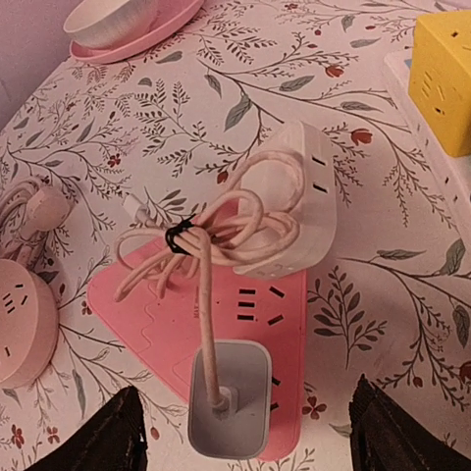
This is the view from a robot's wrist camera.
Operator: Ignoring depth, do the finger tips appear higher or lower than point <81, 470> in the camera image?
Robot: higher
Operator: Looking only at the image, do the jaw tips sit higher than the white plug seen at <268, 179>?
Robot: no
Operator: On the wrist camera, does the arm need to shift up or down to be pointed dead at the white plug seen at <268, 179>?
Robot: up
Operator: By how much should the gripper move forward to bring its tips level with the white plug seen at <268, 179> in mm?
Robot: 66 millimeters
